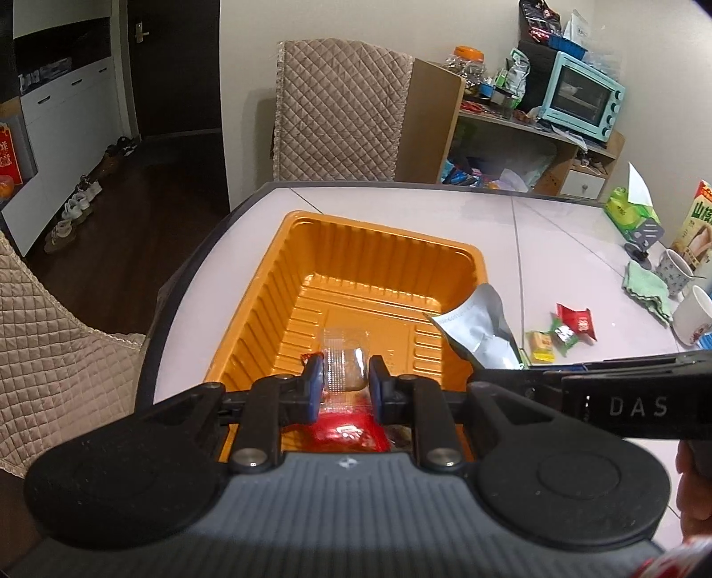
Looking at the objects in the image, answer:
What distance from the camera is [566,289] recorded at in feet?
1.39

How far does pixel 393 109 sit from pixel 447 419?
1.12m

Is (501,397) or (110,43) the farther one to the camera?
(110,43)

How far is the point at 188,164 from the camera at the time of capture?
6.763ft

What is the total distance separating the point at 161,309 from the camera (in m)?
0.33

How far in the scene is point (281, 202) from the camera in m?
0.49

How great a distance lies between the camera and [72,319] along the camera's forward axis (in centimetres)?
57.9

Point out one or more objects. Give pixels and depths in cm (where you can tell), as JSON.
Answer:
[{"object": "shelf", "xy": [512, 120], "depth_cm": 94.2}, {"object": "tray", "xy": [272, 285], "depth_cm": 29.4}, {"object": "clear packet", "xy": [343, 365]}, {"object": "chair cover", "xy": [343, 111], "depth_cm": 99.6}]

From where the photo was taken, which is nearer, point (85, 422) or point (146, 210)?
point (85, 422)

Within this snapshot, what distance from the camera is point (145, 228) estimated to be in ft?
5.08

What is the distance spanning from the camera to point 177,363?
284 millimetres

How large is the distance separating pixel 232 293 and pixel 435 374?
0.761 feet

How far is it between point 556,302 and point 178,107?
296.7 centimetres

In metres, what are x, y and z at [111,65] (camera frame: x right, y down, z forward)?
(-1.893, -1.735, 1.715)

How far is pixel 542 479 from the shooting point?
1.73 inches

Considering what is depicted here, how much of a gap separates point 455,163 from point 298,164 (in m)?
0.62

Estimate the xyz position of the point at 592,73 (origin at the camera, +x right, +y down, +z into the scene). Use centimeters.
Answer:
(95.4, -80.7, 82.2)

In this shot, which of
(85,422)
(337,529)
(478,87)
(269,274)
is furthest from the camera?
(478,87)
